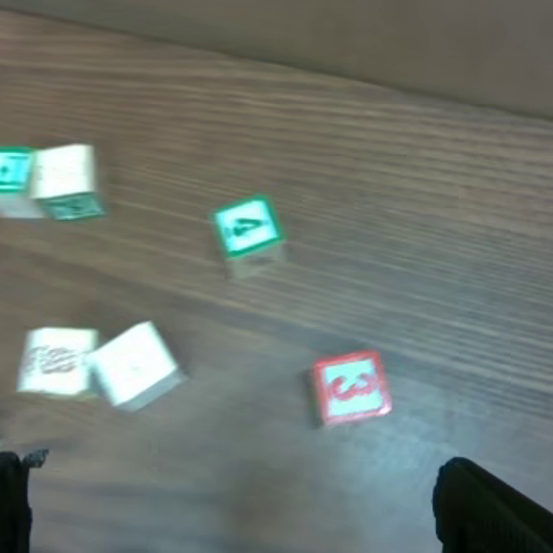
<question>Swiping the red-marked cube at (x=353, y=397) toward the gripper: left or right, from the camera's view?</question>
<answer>Left</answer>
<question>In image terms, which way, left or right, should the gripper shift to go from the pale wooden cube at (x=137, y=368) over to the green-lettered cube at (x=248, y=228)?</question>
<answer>Right</answer>
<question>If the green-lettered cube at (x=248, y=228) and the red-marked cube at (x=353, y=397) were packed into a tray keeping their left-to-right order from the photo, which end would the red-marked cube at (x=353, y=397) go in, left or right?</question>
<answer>Right</answer>
